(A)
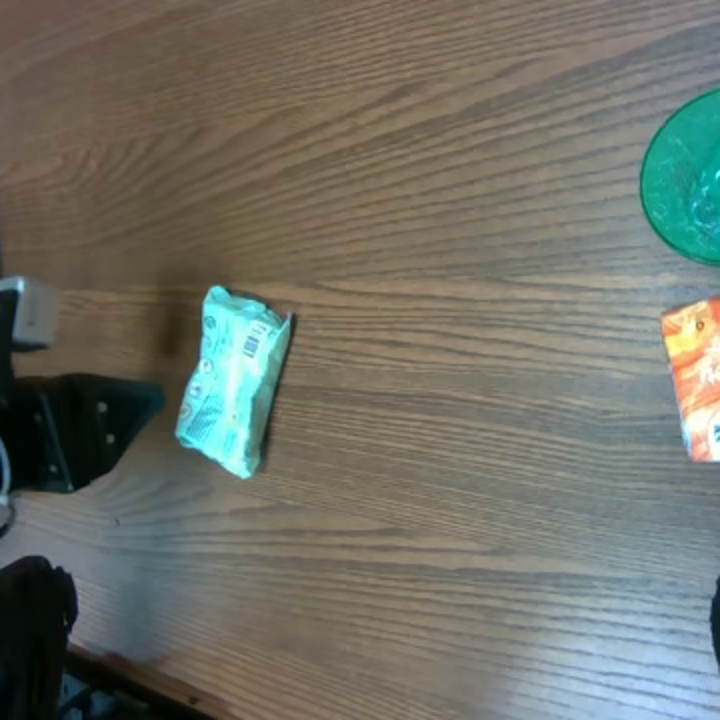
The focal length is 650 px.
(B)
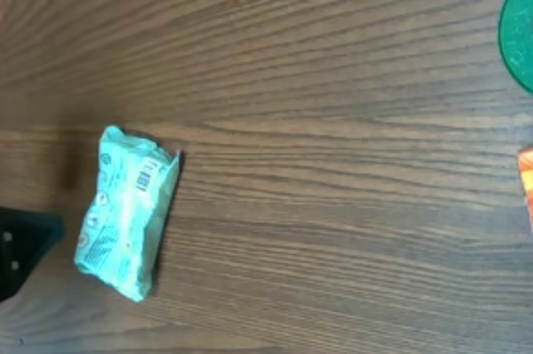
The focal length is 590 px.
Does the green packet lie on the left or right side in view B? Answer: Left.
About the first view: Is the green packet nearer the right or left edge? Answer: Left.
